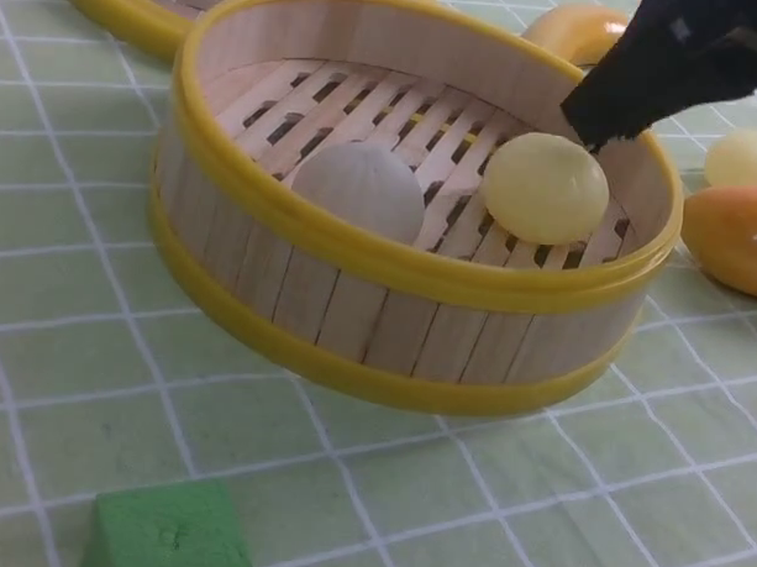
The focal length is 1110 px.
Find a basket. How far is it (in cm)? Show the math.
Location: (468, 323)
Opposite edges: (172, 105), (640, 304)
Size in pixels = sqrt((640 - 172)**2 + (304 - 105)**2) = 509 px
Real size ~ 19.0 cm
Distance from the camera = focal length * real size / size in pixels = 1110 * 19.0 / 509 = 41.4 cm
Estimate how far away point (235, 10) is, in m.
0.474
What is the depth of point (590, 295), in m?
0.400
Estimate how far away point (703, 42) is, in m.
0.397
